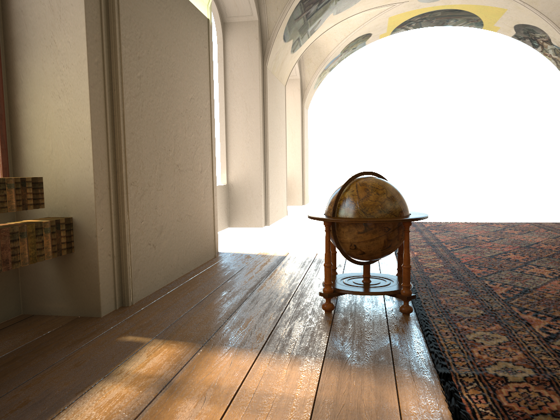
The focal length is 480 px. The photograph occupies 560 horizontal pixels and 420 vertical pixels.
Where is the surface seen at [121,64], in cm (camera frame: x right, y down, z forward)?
(-168, -165, 516)

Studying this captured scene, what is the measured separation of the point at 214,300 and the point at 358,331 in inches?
73.2

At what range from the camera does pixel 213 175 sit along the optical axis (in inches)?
325

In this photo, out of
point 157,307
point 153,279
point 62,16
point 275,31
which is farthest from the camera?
point 275,31

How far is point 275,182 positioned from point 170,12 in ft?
25.6

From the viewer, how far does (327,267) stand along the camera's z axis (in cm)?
494

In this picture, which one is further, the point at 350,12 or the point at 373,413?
the point at 350,12

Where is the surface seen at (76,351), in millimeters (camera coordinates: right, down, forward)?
(-1679, 1090, 3996)

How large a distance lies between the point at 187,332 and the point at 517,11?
18.3 meters

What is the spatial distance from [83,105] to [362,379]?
362 cm

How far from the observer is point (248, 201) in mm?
12660

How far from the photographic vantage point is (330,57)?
19496mm

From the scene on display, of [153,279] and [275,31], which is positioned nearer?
[153,279]

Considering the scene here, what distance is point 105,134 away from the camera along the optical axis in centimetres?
503

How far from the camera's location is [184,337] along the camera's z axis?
430 centimetres

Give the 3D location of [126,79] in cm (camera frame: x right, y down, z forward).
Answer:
(-167, -153, 528)

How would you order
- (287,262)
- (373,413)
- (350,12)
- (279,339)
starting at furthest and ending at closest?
1. (350,12)
2. (287,262)
3. (279,339)
4. (373,413)

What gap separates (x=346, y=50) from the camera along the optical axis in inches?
797

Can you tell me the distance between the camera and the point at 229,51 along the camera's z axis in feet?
40.5

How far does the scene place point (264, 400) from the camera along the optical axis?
10.2 ft

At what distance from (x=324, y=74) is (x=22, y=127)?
1753 centimetres

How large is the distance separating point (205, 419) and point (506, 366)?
86.0 inches

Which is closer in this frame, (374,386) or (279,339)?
(374,386)
